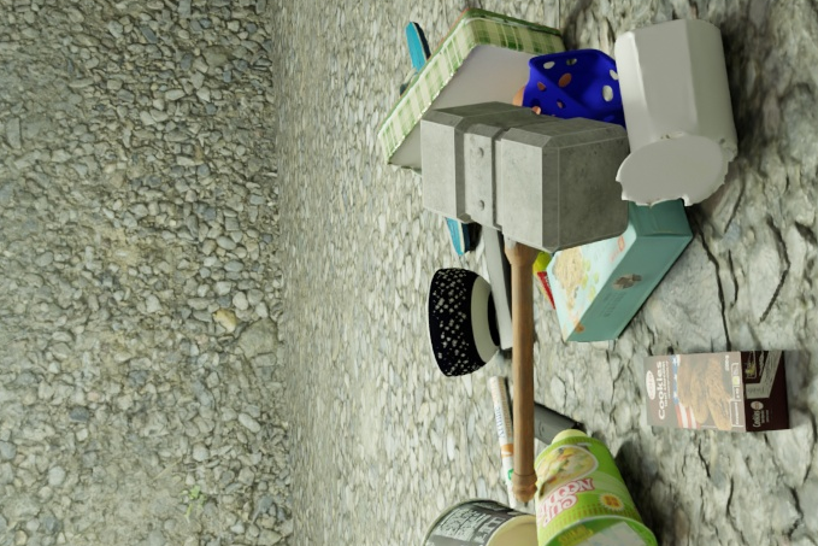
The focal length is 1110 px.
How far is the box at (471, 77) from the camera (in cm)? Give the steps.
Edges: (387, 163), (529, 21)
Physical size across the view ≈ 20.0 cm
Apparent size = √((529 − 387)² + (163 − 21)²) = 201 px
Depth = focal length × physical size ÷ apparent size = 1110 × 20.0 ÷ 201 = 110.4 cm
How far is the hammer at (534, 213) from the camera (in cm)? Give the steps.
Edges: (524, 107), (524, 503)
Physical size across the view ≈ 31.0 cm
Apparent size = 503 − 107 = 396 px
Depth = focal length × physical size ÷ apparent size = 1110 × 31.0 ÷ 396 = 86.9 cm
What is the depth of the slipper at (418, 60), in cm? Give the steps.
Edges: (409, 21), (465, 253)
Physical size across the view ≈ 29.0 cm
Apparent size = √((465 − 409)² + (253 − 21)²) = 239 px
Depth = focal length × physical size ÷ apparent size = 1110 × 29.0 ÷ 239 = 134.7 cm
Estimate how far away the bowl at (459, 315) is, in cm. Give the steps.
Edges: (453, 268), (467, 374)
Physical size across the view ≈ 11.8 cm
Apparent size = √((467 − 453)² + (374 − 268)²) = 107 px
Depth = focal length × physical size ÷ apparent size = 1110 × 11.8 ÷ 107 = 122.4 cm
